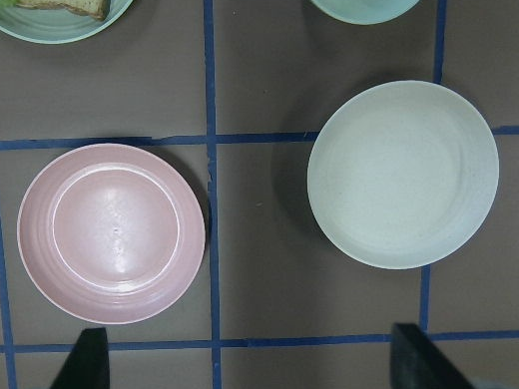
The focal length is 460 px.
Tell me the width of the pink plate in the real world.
~20.5 cm
